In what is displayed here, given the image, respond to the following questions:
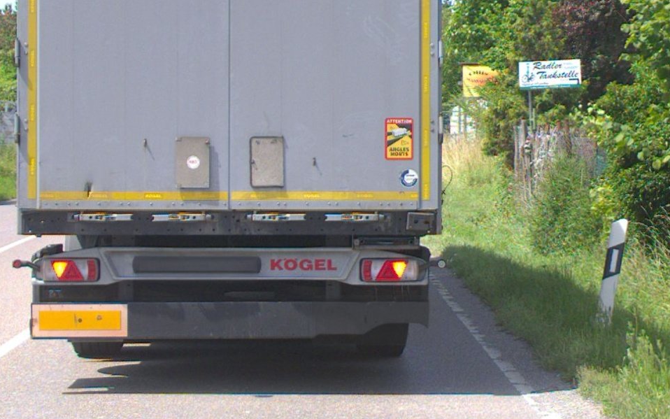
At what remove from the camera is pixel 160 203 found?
14.0m

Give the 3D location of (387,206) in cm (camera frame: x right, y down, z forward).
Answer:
(31, -2, 1405)

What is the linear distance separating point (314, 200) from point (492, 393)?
180 centimetres

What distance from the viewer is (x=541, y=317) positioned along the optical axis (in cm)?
1938

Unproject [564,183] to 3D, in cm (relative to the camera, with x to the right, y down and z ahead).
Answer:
(345, -38, 3608)

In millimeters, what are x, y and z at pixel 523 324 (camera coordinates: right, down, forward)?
(1547, 940, 19690)

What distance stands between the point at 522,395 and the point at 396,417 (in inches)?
52.0

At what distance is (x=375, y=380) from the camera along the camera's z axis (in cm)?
1560

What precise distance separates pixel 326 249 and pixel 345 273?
11.0 feet

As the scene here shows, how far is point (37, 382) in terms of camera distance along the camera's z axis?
49.9ft

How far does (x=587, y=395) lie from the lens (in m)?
14.5

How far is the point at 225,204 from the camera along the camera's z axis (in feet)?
46.0

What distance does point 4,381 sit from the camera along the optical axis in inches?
574

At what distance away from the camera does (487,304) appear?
2256cm

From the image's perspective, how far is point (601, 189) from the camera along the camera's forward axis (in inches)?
1168

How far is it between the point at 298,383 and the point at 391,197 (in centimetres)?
167

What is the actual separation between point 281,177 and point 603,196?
1626cm
